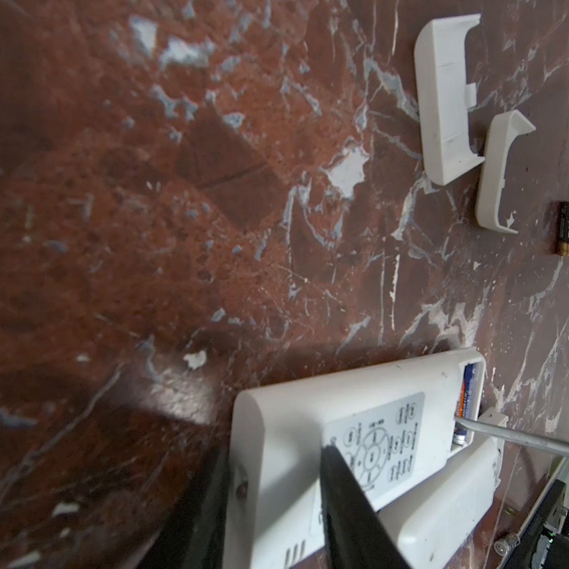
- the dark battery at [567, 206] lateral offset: right by 243 millimeters
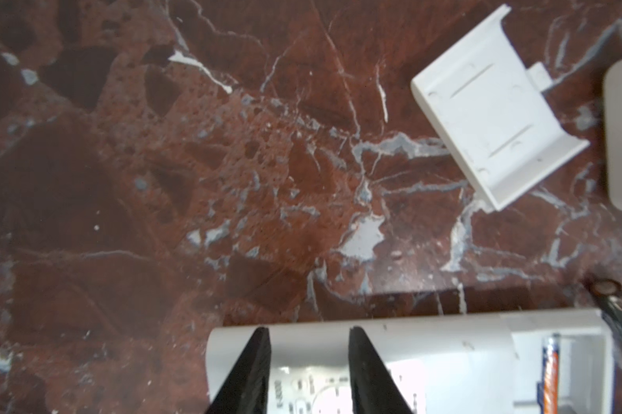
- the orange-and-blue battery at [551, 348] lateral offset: right by 87 millimeters
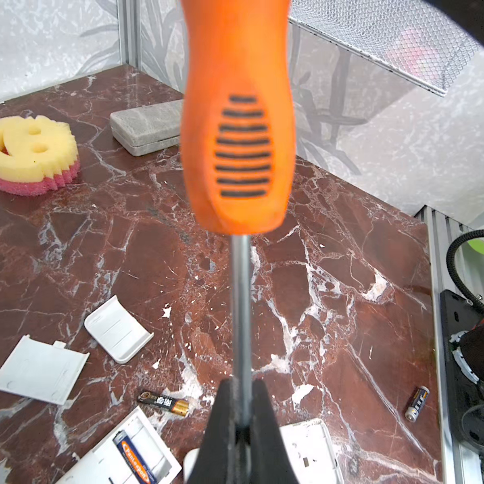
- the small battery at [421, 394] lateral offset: right by 196 millimeters
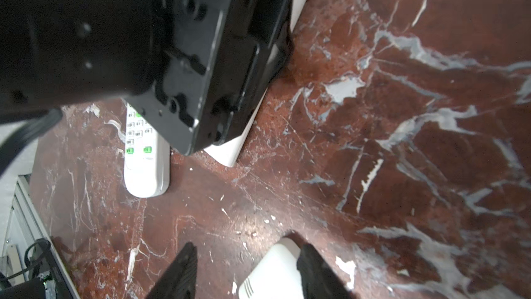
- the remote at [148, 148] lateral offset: left by 92 millimeters
